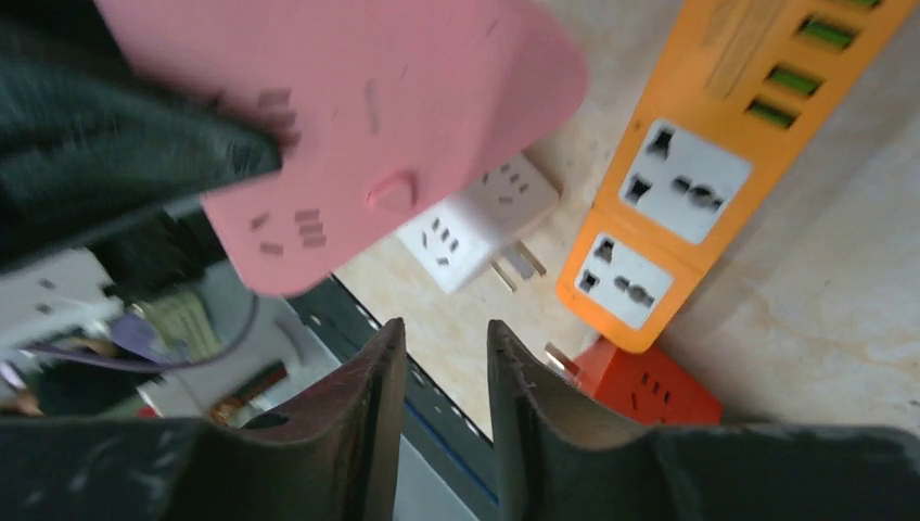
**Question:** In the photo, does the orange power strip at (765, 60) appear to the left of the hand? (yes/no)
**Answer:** no

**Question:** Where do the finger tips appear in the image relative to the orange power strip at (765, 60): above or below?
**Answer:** below

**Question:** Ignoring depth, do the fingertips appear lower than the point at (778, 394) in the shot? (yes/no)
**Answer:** no

